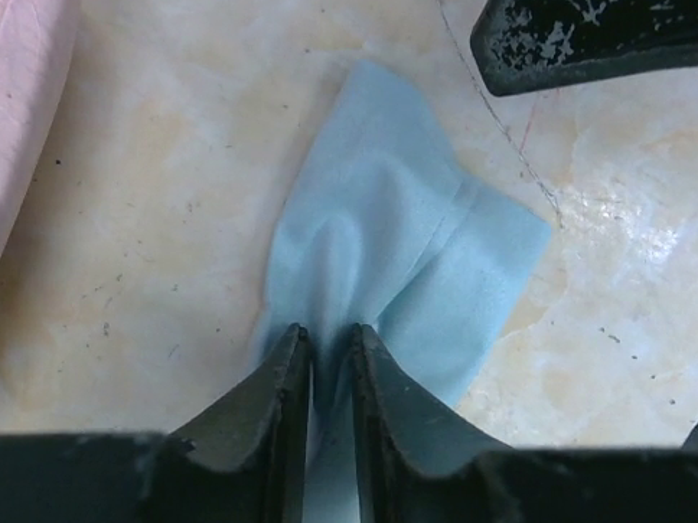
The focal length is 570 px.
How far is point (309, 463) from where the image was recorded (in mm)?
149

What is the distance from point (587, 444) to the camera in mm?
153

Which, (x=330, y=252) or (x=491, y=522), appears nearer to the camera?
(x=491, y=522)

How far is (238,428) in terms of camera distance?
0.081m

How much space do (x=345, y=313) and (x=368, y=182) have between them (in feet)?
0.115

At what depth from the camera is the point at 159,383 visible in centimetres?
15.3

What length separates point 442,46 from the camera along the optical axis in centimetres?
15.3

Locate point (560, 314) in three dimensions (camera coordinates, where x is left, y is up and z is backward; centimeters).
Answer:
(-5.7, -1.4, -15.3)

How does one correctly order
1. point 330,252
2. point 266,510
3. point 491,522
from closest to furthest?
point 491,522, point 266,510, point 330,252

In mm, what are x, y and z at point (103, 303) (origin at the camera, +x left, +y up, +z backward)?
(68, -12, -153)

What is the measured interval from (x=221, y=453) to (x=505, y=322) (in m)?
0.102

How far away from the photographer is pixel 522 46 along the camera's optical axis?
0.292 feet

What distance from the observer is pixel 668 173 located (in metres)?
0.153

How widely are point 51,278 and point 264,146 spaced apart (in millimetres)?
70

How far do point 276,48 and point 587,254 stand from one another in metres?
0.101

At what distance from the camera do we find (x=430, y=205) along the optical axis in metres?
0.148

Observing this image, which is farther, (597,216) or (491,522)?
(597,216)

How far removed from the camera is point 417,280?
0.150 metres

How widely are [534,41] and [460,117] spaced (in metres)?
0.066

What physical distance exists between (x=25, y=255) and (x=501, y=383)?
13.6 centimetres

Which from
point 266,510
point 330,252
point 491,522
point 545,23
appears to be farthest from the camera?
point 330,252

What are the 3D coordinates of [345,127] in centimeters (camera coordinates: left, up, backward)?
(0.1, 3.6, -15.1)

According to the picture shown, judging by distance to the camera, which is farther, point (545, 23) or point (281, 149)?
point (281, 149)
